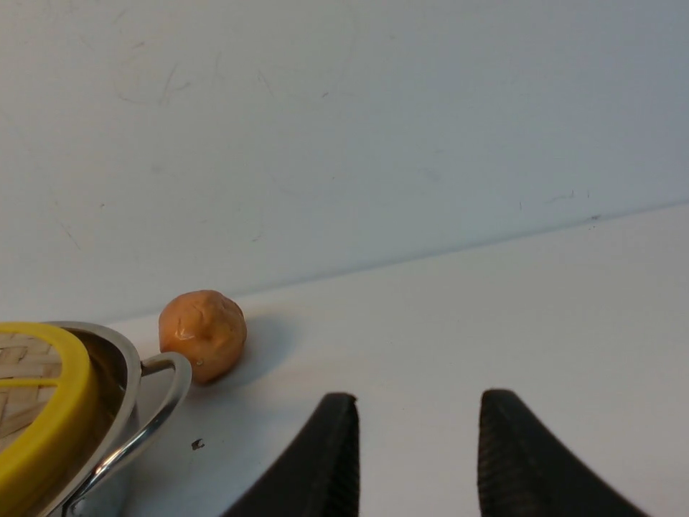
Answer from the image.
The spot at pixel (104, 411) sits 383 mm from the camera.
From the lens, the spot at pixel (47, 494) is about 328 mm away.
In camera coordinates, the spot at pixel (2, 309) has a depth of 661 mm.
